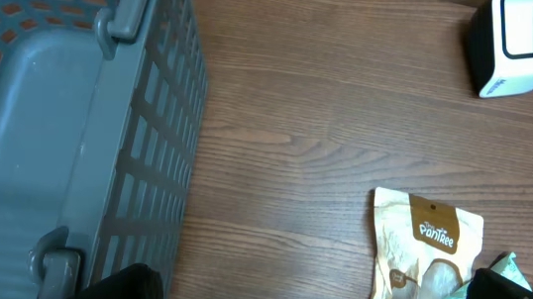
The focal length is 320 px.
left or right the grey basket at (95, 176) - left
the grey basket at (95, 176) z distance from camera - 5.8 in
